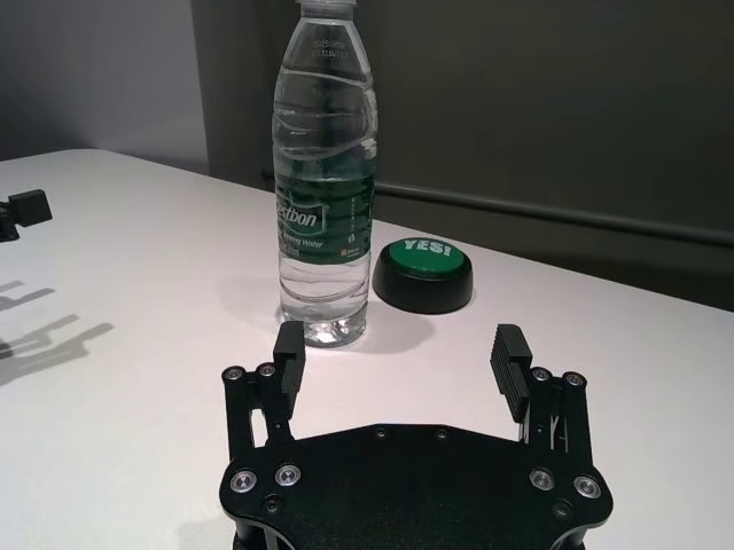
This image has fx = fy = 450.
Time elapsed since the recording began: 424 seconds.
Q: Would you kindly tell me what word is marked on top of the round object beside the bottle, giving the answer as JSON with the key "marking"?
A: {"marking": "YES!"}
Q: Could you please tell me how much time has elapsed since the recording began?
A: 424 seconds have elapsed since the recording began.
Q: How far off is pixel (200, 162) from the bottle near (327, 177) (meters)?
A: 0.447 m.
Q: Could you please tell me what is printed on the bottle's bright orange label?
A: The bottle's label is actually green rather than orange, and it shows white lettering of which "estbon" can be read.
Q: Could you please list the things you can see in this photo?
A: A bottle of water, a round push button and a black gripper are in view on or over a white tabletop, with part of another dark device at the left edge.
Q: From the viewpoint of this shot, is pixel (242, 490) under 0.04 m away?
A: No.
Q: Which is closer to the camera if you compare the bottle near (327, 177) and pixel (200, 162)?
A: The bottle near (327, 177).
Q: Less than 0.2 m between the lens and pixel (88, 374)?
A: No.
